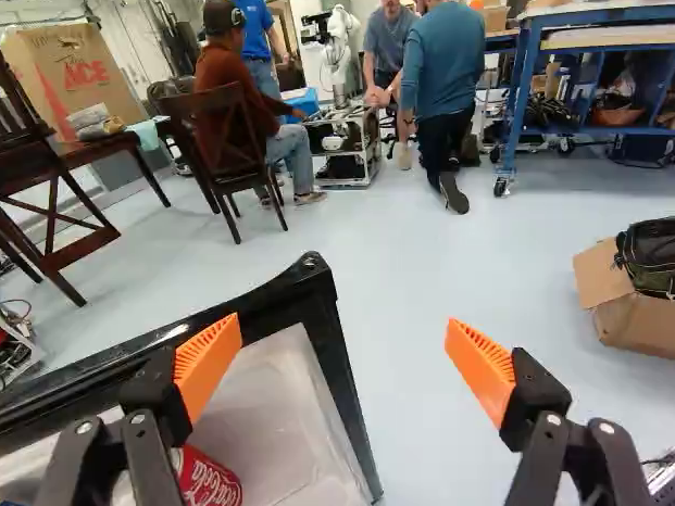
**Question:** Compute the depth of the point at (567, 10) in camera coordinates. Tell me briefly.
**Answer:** The camera is 1.19 metres from the point at (567, 10).

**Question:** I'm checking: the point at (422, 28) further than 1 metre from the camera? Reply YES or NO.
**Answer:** YES

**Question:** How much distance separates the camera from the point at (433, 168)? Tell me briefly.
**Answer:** About 2.07 metres.

